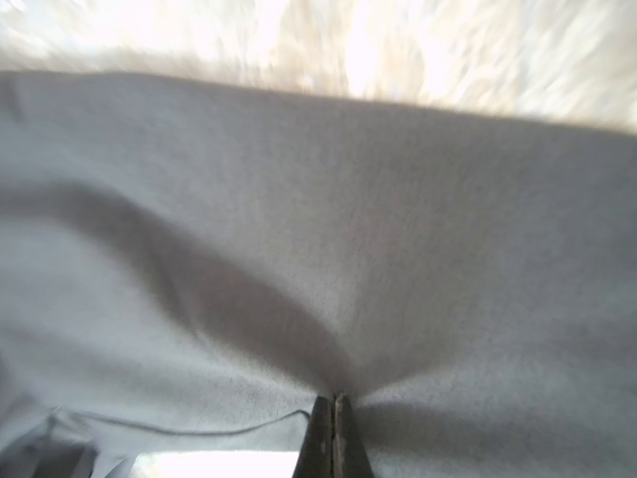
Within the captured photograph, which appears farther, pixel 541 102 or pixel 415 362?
pixel 415 362

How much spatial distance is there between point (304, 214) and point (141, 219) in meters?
0.06

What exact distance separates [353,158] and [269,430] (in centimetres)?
11.5

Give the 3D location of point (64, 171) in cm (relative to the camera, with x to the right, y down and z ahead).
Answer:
(-9.9, -2.4, 10.9)

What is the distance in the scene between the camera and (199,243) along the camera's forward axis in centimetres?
10.4

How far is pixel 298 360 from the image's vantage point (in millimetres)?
109

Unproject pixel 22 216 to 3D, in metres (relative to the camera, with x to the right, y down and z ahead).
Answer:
(-0.120, -0.009, 0.114)

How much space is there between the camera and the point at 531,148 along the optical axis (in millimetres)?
76

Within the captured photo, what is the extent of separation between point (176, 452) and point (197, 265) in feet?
0.35

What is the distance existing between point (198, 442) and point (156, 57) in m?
0.15

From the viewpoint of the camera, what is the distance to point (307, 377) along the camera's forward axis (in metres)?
0.11

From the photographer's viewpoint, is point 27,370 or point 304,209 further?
point 27,370

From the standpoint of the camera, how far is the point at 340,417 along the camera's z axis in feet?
0.25

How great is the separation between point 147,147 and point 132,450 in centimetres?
15.4

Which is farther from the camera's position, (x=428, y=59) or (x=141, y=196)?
(x=141, y=196)

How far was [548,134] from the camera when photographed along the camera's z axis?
7.4 centimetres

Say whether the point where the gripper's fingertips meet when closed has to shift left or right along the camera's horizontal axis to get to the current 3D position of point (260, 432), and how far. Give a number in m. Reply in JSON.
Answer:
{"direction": "left", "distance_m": 0.029}

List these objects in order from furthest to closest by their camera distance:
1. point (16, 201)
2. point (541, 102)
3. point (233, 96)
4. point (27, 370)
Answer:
point (27, 370) > point (16, 201) > point (233, 96) > point (541, 102)

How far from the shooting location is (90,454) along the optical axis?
15.6 centimetres

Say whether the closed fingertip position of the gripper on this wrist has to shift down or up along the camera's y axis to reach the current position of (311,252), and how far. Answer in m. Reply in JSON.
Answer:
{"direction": "up", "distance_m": 0.050}

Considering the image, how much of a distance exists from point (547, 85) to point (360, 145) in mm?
51

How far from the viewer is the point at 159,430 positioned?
0.13 metres

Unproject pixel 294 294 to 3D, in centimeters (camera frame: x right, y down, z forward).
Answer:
(-1.0, 2.1, 10.5)

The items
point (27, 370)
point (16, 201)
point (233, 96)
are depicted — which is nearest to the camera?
point (233, 96)

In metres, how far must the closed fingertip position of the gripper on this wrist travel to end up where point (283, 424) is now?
0.04

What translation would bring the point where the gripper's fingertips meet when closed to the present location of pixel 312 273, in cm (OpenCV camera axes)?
(-0.4, -4.3, 0.9)

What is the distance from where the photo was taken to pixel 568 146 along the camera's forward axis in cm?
7.3
